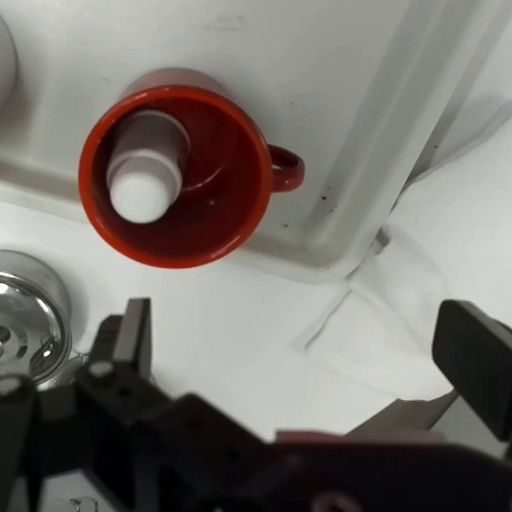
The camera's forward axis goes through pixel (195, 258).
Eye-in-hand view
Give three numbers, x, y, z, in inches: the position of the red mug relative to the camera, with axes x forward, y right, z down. (11.1, 1.0, -1.9)
